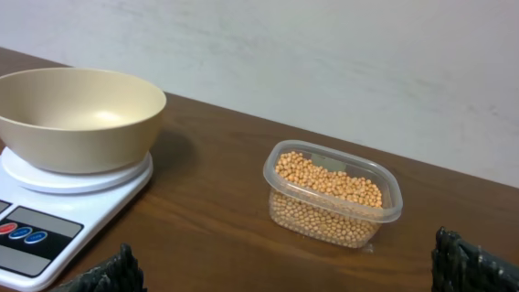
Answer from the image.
Q1. If you had to point to where the bowl seen at (74, 117) is, would you point left or right of centre? Format: JSON
A1. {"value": "left"}

Q2. For someone standing behind the camera and looking the same way, is the small white rectangular kitchen scale seen at (52, 209) to their right or left? Format: JSON
A2. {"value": "left"}

